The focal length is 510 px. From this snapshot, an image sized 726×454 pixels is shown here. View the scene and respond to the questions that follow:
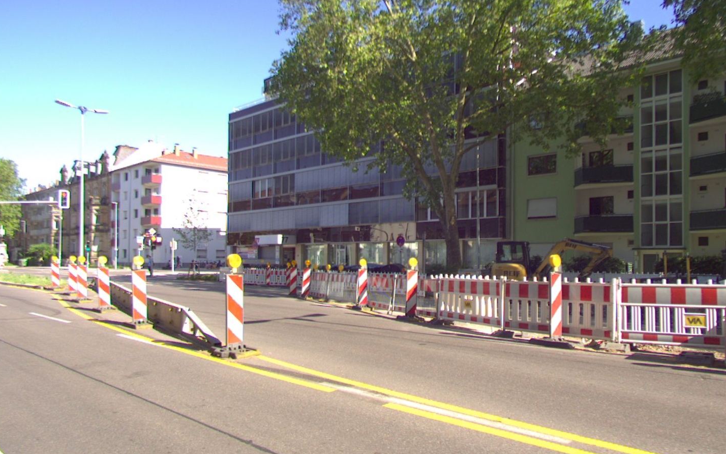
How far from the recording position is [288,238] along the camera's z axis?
1861 inches

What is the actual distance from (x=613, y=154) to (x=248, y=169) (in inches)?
1411

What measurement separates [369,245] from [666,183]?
21.8 m

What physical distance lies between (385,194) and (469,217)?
7.41m

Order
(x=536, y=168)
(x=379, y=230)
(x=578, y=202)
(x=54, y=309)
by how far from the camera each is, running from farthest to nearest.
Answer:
(x=379, y=230) → (x=536, y=168) → (x=578, y=202) → (x=54, y=309)

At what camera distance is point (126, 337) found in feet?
35.0

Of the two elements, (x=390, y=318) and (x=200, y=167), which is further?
(x=200, y=167)

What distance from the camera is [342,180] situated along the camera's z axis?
143 feet

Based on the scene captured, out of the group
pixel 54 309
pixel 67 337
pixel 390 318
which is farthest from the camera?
pixel 54 309

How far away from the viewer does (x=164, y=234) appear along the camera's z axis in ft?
235

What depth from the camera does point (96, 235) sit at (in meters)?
80.5

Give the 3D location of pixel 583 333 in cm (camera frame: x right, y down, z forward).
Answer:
(366, 172, 813)

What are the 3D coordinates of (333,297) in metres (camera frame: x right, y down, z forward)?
(-1.02, 2.43, 17.91)

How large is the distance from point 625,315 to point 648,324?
3.05ft

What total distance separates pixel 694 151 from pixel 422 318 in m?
22.2

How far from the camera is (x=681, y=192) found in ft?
99.0

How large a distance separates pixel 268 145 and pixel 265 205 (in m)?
5.70

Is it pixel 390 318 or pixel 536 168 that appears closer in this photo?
pixel 390 318

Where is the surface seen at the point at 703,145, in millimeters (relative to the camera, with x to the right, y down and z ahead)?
(18260, -4275, 26084)

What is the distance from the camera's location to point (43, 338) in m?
9.83

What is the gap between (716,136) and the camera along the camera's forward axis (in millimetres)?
25725

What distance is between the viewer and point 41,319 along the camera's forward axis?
13055 mm

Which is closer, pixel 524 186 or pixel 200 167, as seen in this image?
pixel 524 186
